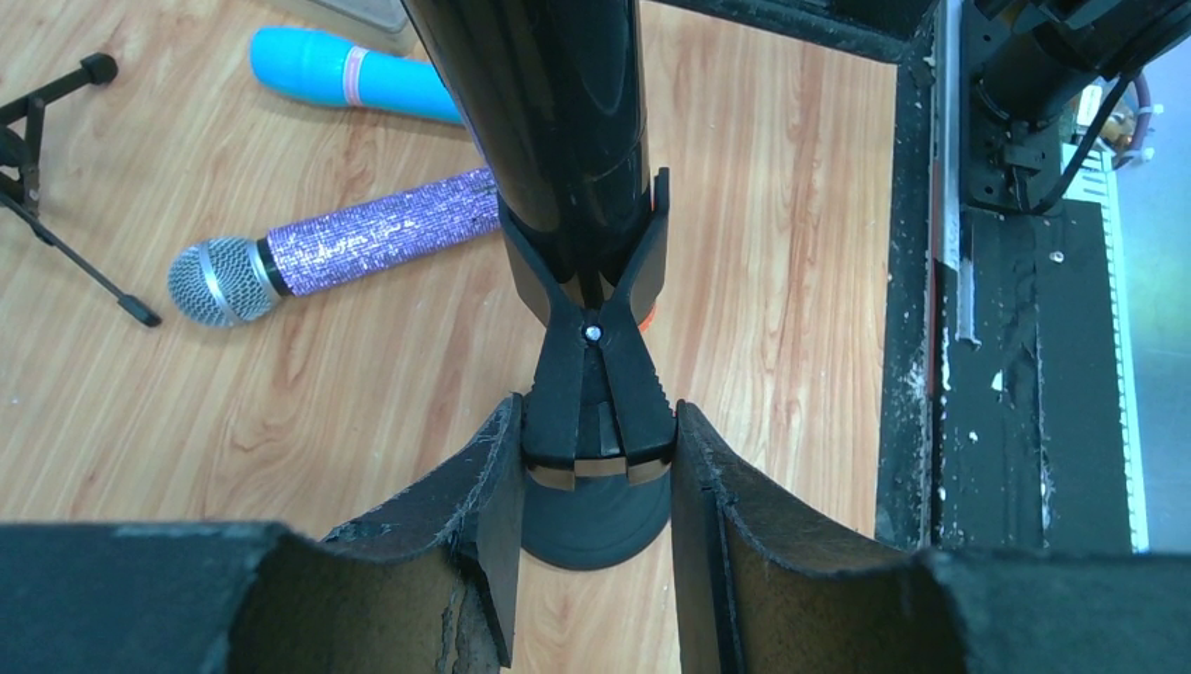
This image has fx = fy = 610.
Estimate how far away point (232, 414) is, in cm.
34.8
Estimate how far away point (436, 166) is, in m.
0.408
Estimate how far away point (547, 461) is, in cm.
12.4
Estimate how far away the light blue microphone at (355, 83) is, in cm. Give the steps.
Actual size ≈ 3.7 cm
Edges: (351, 106), (363, 48)
Size in pixels = sqrt((363 - 351)^2 + (106 - 48)^2) = 59 px
Distance from the camera = focal length * actual size / size in pixels = 610 * 3.7 / 59 = 38.3 cm
